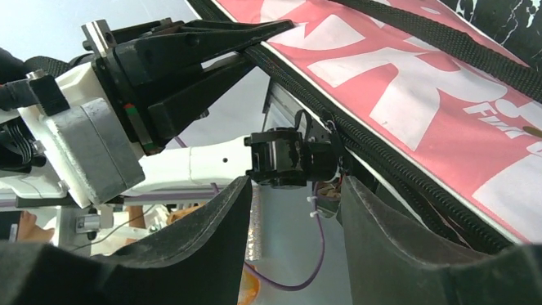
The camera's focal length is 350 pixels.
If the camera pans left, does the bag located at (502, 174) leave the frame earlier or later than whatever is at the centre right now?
earlier
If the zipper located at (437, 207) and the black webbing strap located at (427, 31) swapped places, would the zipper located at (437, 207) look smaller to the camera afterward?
yes
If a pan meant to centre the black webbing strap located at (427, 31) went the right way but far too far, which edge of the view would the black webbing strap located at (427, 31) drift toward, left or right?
left
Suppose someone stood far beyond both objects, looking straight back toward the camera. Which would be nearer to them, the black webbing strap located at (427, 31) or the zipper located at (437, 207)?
the black webbing strap
